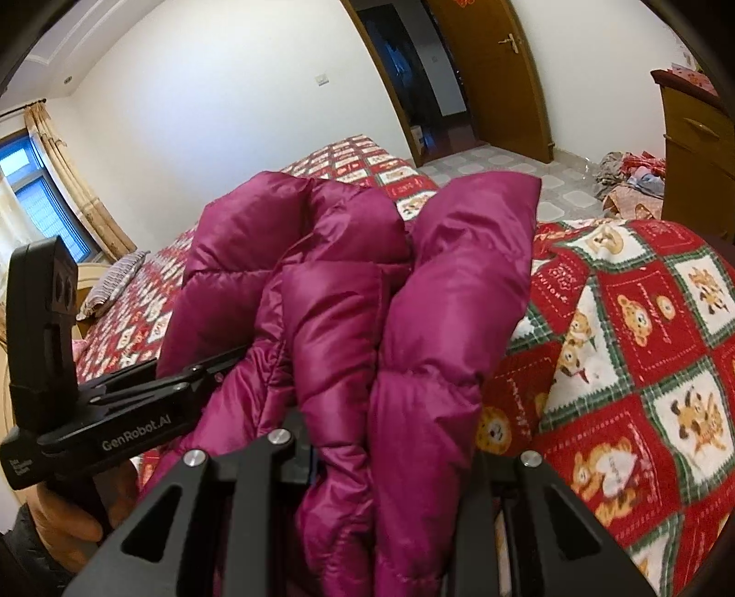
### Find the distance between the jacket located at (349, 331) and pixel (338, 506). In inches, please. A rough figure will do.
2

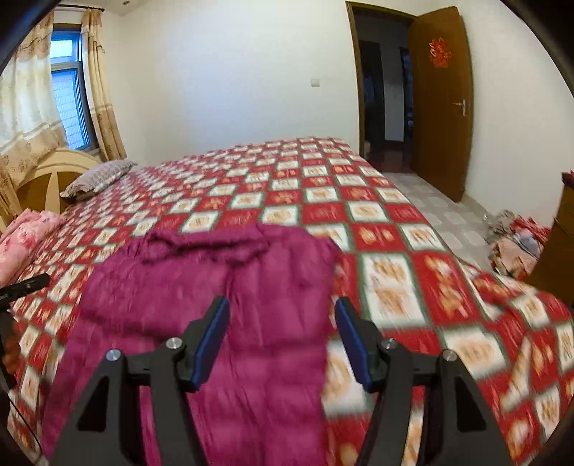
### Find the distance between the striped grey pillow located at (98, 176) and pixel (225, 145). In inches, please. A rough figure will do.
52

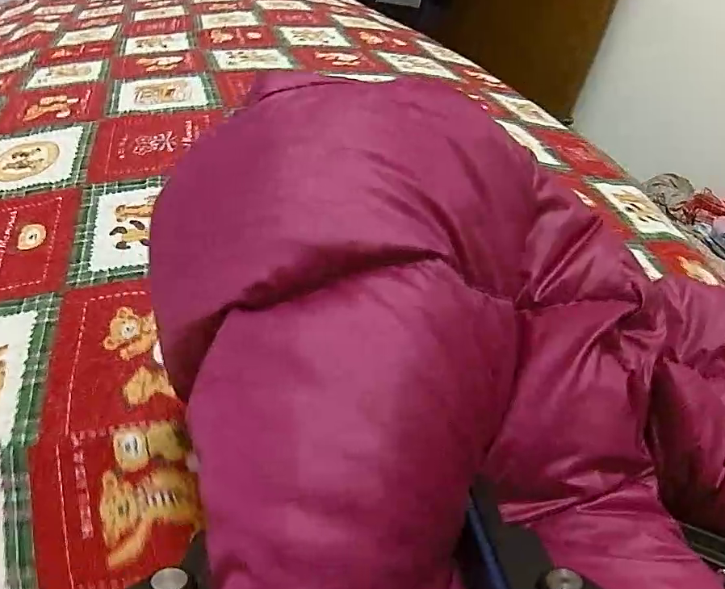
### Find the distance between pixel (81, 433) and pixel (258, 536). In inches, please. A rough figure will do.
5

